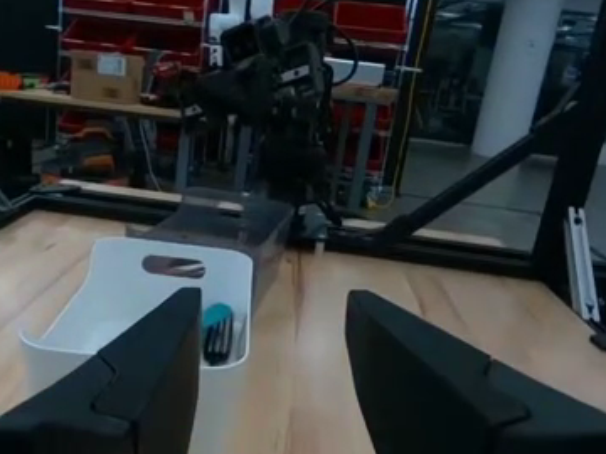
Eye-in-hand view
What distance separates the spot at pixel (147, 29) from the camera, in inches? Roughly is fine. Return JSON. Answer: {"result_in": 148}
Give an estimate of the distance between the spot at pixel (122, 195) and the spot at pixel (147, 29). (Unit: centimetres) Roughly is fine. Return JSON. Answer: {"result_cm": 332}
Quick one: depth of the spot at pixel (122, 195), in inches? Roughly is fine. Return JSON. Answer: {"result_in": 33}
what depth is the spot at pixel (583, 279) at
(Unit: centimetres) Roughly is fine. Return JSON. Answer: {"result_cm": 74}
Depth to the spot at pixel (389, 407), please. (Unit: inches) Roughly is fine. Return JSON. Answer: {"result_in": 3}
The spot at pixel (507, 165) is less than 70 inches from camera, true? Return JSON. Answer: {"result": true}
